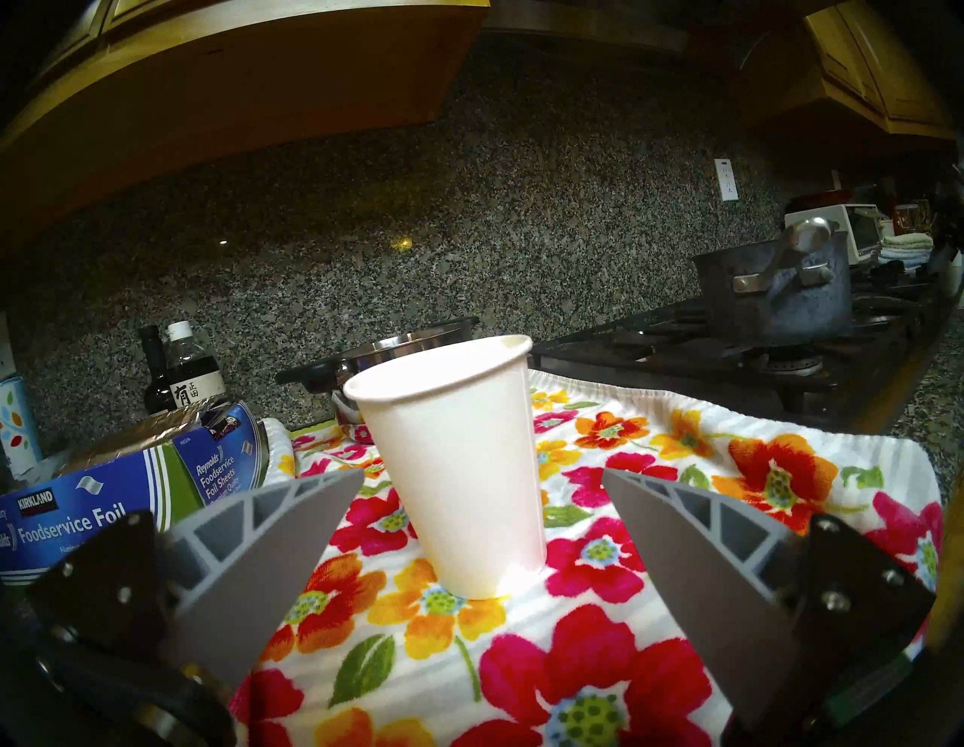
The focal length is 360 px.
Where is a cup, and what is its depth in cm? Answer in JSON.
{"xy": [446, 413], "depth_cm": 12.9}
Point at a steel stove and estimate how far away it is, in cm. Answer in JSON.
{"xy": [821, 382], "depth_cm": 22.6}
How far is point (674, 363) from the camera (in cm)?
36.5
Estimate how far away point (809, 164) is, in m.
1.01
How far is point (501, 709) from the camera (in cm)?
10.7
